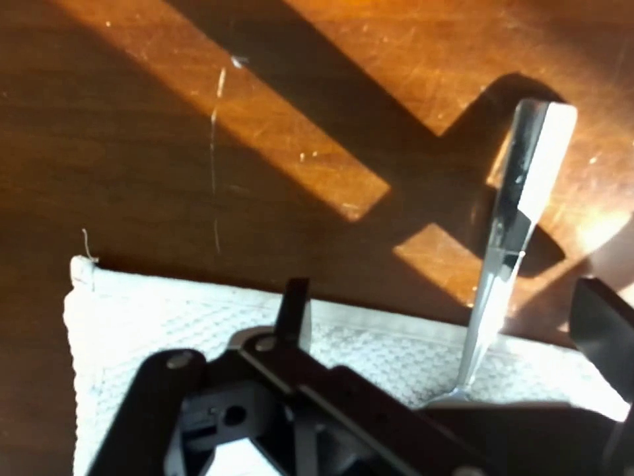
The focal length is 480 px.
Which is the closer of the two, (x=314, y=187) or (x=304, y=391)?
(x=304, y=391)

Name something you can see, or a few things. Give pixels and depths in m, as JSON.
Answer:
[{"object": "shiny silver utensil", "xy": [507, 218], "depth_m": 0.147}]

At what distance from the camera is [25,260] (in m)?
0.187

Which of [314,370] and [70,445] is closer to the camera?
[314,370]

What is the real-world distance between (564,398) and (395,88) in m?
0.131

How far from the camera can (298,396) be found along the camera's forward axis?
0.305 ft

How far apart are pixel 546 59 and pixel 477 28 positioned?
0.021 meters

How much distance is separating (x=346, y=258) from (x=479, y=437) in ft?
0.287

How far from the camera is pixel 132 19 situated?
13.9cm

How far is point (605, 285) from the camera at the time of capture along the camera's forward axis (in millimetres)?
142

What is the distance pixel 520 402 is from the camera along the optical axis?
0.180 m

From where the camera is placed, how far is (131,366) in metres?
0.200

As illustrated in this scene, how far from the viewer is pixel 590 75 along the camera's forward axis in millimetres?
126

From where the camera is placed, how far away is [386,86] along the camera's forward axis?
136 millimetres

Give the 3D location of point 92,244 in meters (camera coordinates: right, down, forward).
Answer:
(-0.079, 0.002, 0.178)

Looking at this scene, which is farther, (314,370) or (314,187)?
(314,187)

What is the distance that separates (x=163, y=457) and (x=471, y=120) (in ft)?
0.371

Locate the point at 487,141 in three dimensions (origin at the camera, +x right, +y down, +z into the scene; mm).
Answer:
(50, -28, 139)
